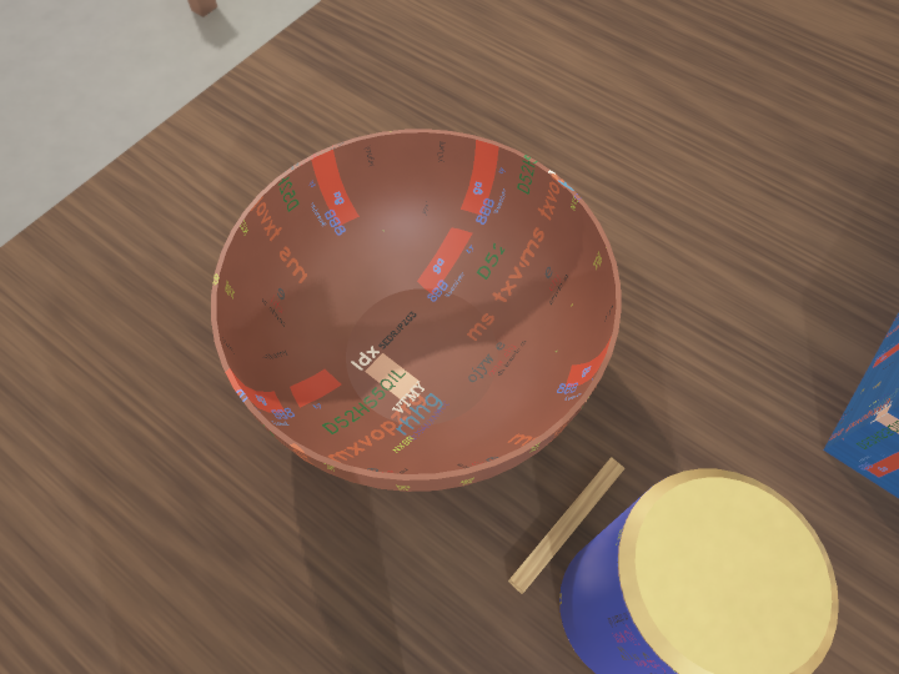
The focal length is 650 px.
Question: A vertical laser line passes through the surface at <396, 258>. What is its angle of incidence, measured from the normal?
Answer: about 35°

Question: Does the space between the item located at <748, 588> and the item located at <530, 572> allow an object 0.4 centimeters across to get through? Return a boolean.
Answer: true

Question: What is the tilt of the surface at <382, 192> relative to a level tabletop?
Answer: about 65°

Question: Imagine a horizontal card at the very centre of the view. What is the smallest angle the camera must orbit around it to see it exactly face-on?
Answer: about 27°

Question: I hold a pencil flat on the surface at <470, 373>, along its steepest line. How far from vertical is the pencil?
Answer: about 90°

